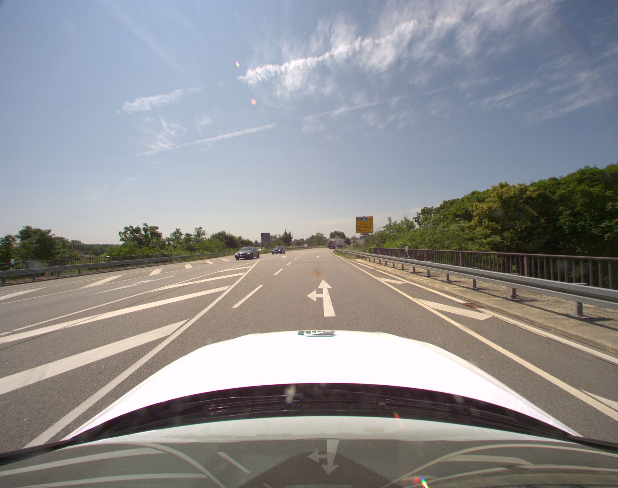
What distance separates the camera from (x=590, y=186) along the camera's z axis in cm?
2301

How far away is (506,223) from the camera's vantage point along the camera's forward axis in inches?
1084

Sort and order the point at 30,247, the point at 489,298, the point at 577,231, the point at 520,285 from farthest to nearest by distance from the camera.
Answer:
the point at 30,247
the point at 577,231
the point at 489,298
the point at 520,285

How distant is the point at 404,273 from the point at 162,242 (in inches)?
1733

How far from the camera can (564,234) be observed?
25.3 metres

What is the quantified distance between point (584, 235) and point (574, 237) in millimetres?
751

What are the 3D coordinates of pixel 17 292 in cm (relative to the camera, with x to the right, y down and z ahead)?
(-1181, 198, 923)

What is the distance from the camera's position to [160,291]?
771cm

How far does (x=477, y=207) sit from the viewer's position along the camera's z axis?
30793 mm

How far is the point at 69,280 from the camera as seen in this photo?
42.7 feet

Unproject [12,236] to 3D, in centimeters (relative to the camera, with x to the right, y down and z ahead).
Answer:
(-4193, -88, 3224)

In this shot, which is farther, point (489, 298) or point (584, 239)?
point (584, 239)

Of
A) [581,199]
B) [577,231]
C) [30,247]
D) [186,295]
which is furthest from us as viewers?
[30,247]

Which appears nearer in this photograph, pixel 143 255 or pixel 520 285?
pixel 520 285

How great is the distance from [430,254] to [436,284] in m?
3.77

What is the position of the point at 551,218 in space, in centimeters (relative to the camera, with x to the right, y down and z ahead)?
(2752, -276, 2676)

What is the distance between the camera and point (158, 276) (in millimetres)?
12739

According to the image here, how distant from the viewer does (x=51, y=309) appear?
5.97 m

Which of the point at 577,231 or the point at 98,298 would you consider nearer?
the point at 98,298

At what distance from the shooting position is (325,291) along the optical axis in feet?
24.1

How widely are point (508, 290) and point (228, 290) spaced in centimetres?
789

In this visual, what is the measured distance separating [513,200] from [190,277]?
33.5 meters

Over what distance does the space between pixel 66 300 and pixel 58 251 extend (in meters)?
44.6
